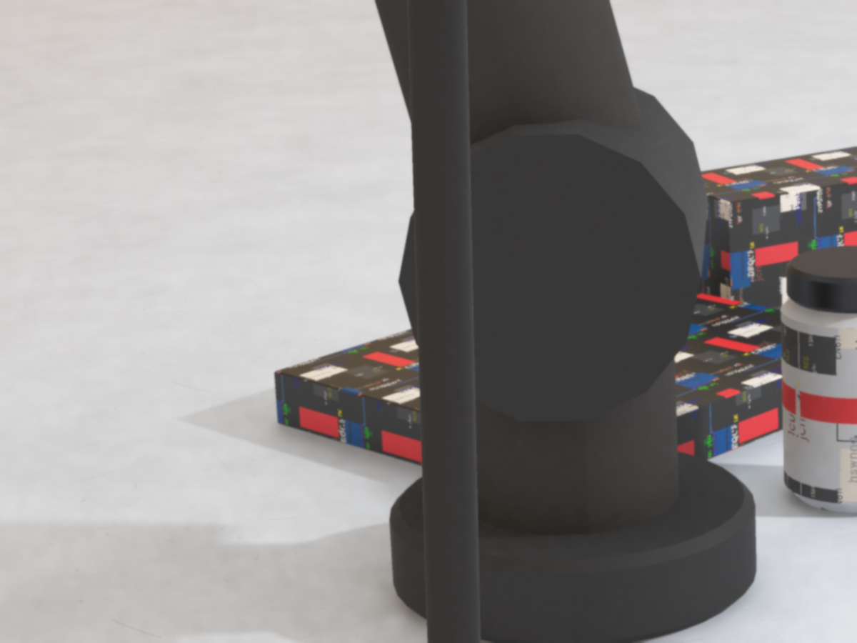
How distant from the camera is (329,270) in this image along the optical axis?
1.568m

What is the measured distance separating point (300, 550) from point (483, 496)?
0.375ft

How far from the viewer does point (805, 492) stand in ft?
3.752

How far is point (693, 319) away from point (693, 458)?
232mm

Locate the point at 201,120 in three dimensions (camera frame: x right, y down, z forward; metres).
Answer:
(-0.167, -0.147, 2.003)

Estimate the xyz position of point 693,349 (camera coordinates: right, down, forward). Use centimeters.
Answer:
(12.5, 1.3, 128.7)

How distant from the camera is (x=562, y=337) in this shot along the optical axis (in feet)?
3.261

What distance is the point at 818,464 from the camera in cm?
113.5

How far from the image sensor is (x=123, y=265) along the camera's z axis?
1604 mm

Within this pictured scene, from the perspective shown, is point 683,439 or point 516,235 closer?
point 516,235

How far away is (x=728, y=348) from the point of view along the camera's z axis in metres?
1.286

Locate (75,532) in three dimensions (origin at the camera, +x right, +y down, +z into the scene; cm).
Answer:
(-15.1, 9.0, 116.8)

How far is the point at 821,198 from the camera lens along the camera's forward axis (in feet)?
4.542

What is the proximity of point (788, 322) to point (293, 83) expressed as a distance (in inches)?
40.83

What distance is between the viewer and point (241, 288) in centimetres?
154.0

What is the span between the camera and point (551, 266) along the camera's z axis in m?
0.987

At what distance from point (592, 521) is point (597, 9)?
0.630ft

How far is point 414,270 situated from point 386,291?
0.525 m

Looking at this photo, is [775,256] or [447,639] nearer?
[447,639]

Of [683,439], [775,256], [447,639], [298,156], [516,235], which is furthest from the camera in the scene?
[298,156]

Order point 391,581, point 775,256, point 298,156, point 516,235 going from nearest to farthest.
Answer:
point 516,235, point 391,581, point 775,256, point 298,156

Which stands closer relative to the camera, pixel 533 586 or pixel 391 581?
pixel 533 586
